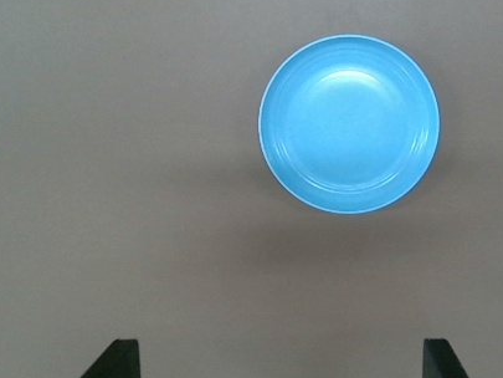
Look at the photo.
What side-to-side motion aligns the claw with the blue plate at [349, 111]?
1) 51 millimeters left 2) 51 millimeters right
Answer: 2
Along the tool's pointing axis, how far past the tip is the blue plate?
1) 1109 millimeters 2) 388 millimeters 3) 656 millimeters
Answer: 2
For alignment with the blue plate, how much vertical motion in the tool frame does the gripper need?
1) 91 millimeters up 2) 91 millimeters down
Answer: 1
